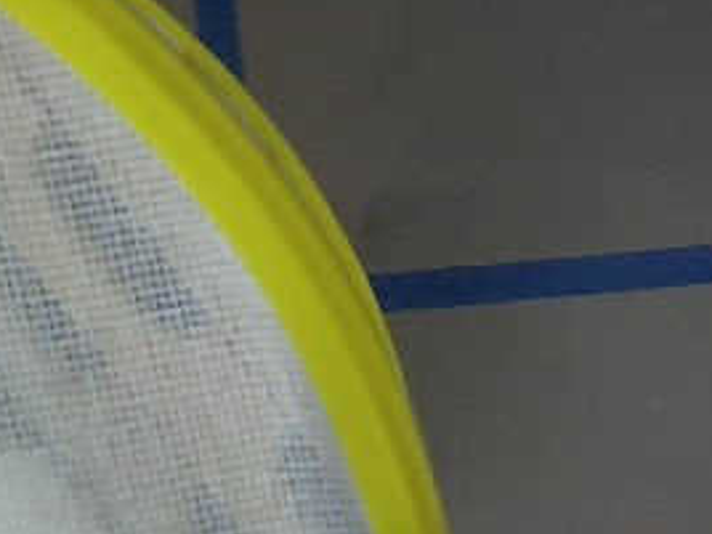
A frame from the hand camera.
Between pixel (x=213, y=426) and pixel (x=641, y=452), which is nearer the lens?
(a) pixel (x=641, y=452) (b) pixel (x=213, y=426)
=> (b)
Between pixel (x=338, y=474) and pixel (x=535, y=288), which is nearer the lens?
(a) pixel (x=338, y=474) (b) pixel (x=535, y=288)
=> (a)
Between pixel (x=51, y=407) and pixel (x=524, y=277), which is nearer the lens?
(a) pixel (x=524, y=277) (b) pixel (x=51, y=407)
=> (b)
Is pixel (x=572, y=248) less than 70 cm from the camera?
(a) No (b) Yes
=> (b)
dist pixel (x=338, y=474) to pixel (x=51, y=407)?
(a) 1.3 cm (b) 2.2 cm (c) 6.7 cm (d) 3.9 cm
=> (d)
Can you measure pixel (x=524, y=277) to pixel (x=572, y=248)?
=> 1.4 cm.
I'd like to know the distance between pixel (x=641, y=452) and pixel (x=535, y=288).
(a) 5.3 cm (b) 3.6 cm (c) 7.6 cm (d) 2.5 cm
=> (a)
